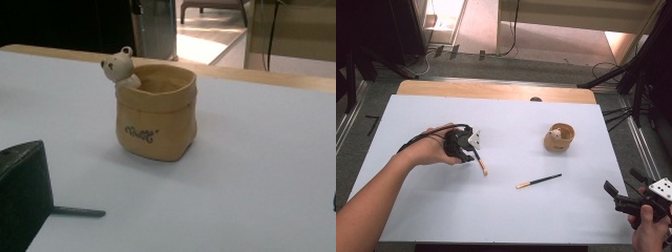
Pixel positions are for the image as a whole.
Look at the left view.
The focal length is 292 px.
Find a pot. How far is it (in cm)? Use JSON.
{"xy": [157, 114], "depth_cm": 26.5}
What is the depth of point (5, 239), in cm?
6.8
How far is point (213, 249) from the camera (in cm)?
21.4
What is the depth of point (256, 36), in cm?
150.3
